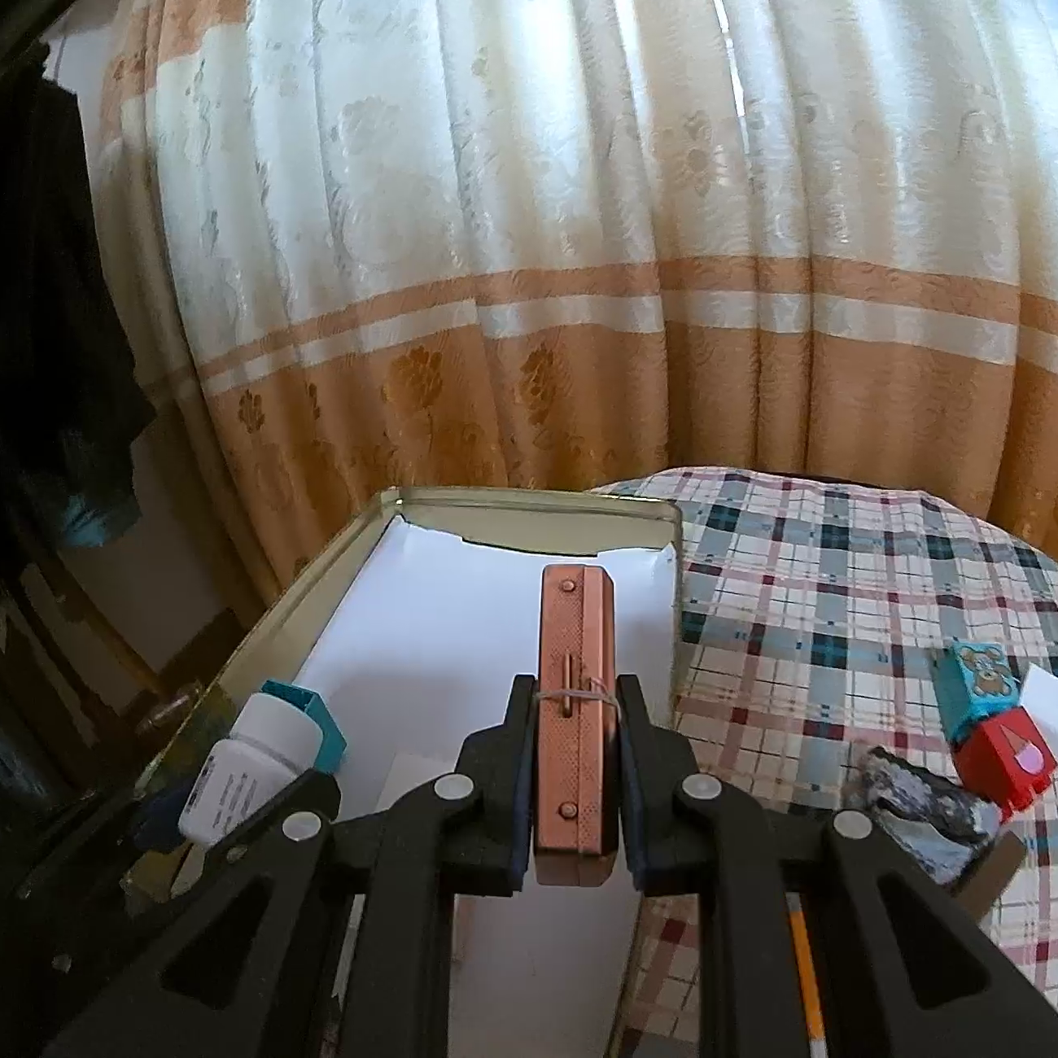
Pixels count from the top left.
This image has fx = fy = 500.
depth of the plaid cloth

28 cm

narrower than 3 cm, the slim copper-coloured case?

yes

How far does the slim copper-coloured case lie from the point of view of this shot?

10 cm

